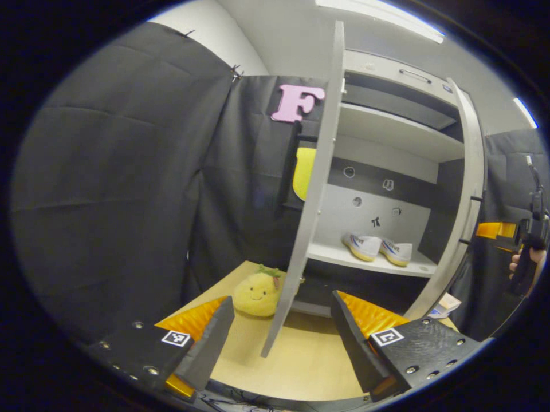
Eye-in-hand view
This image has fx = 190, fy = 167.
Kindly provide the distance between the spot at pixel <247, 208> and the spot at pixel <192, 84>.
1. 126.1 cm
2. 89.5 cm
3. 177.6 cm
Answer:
2. 89.5 cm
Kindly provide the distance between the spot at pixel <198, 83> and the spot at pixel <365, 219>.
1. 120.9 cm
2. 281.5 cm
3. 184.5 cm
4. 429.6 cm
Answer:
1. 120.9 cm
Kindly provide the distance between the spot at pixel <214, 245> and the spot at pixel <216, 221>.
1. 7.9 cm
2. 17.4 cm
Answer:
2. 17.4 cm
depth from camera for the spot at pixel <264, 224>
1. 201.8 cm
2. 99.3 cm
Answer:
2. 99.3 cm
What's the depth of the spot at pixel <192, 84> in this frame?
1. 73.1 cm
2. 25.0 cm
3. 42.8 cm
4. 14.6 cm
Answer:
1. 73.1 cm
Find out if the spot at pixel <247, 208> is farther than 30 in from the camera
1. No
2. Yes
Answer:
2. Yes
